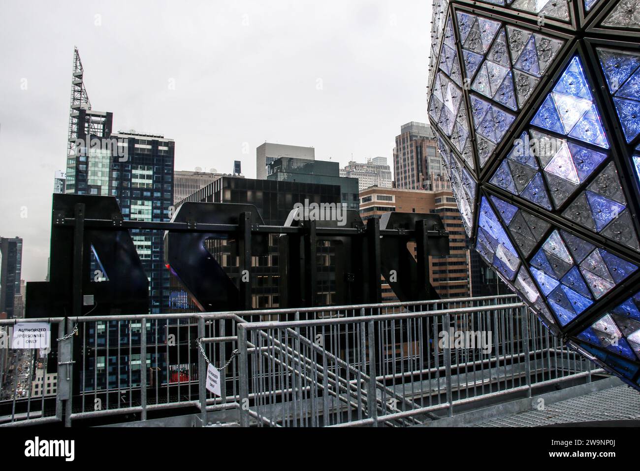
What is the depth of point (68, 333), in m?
4.977
